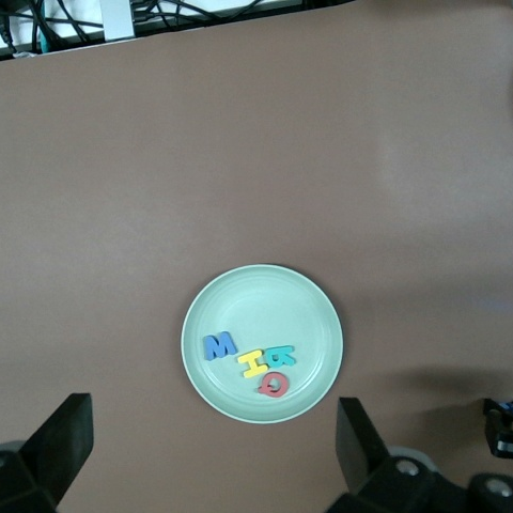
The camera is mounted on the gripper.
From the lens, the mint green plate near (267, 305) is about 0.529 meters away.
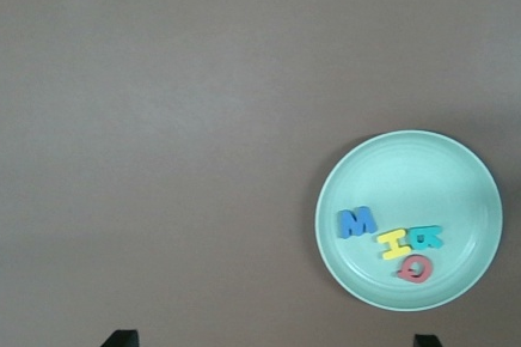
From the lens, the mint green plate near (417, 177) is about 0.511 meters away.
